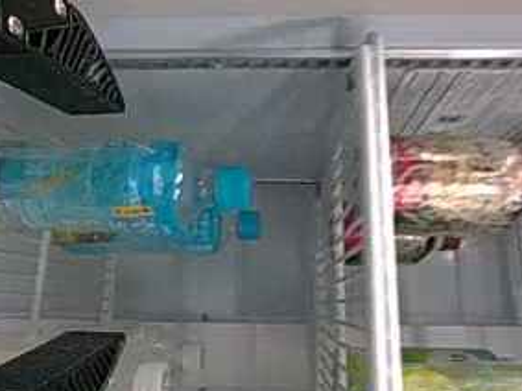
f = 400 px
the cap seen at (233, 176) span across (inches) = 1.0
camera range to the cap seen at (233, 176) (inches) = 10.5
